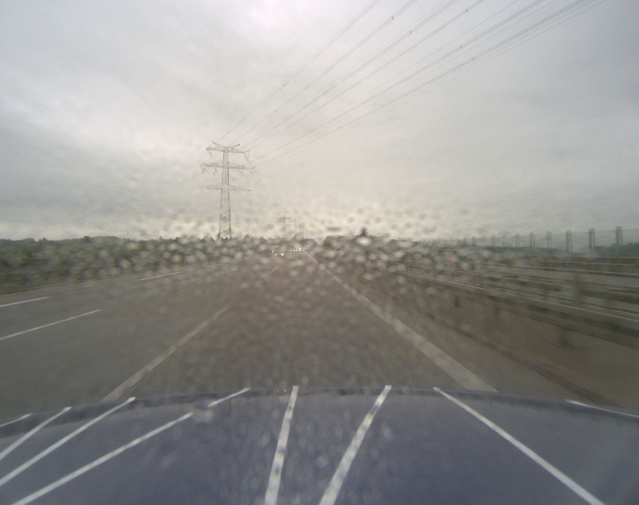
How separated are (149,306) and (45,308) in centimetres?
353

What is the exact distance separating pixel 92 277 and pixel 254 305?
16.4m

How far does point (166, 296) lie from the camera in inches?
413

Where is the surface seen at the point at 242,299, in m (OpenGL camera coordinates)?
(-2.77, -1.66, -9.37)

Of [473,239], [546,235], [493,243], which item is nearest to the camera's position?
[546,235]

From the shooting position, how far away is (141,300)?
9.66m

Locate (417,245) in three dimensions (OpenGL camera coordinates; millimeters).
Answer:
(20814, 1590, -61815)

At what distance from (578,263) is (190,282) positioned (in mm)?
32749

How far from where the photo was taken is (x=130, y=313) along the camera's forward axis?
24.4ft

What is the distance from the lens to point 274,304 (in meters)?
8.53

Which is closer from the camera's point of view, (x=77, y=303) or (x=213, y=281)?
(x=77, y=303)

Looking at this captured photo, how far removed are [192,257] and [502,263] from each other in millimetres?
35764

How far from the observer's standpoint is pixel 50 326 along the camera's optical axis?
6133 mm

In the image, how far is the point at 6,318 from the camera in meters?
6.93

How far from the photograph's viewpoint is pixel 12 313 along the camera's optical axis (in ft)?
24.8

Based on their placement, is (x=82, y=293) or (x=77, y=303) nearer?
(x=77, y=303)

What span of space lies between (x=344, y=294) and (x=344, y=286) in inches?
92.7

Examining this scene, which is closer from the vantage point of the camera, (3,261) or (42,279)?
(3,261)

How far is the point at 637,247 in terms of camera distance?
22.8 m

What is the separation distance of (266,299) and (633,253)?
2896 centimetres

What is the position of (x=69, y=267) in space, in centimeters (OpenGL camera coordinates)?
(-1675, -101, -1682)

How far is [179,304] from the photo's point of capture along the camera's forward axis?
8.79 meters

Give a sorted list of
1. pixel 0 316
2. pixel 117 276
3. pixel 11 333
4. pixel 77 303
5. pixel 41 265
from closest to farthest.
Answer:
1. pixel 11 333
2. pixel 0 316
3. pixel 77 303
4. pixel 41 265
5. pixel 117 276
